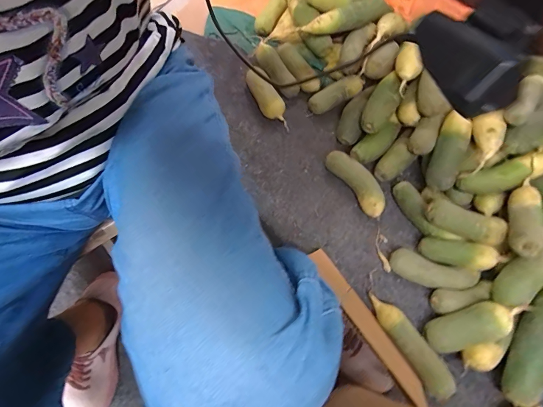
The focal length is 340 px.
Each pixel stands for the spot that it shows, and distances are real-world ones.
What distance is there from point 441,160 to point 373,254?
222mm

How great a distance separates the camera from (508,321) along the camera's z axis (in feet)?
1.832

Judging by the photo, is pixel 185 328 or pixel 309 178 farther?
pixel 309 178

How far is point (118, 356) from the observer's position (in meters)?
0.557

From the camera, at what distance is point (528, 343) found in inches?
22.32

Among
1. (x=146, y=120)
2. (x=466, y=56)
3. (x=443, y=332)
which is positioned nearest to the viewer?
(x=466, y=56)

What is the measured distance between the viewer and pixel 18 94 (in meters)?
0.212

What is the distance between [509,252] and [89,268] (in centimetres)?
73.7

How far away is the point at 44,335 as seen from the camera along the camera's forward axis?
14.25 inches

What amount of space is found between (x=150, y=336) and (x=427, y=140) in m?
0.653

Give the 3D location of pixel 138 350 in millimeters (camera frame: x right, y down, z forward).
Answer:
(-73, 81, 180)

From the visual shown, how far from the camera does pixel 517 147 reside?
2.117 feet

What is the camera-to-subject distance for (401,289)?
24.77 inches

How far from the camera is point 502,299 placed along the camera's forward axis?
583mm

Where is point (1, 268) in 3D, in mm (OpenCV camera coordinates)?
(-252, 60, 297)

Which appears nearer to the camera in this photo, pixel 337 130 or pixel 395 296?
pixel 395 296

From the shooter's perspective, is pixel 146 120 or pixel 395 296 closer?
pixel 146 120

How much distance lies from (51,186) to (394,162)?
2.026 feet

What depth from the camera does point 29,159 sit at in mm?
269

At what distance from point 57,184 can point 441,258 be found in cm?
62.1

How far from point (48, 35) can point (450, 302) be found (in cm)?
65.4

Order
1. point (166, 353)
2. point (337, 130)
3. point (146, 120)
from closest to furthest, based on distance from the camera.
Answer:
point (166, 353)
point (146, 120)
point (337, 130)

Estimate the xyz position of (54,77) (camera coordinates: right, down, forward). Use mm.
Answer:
(-145, -85, 216)
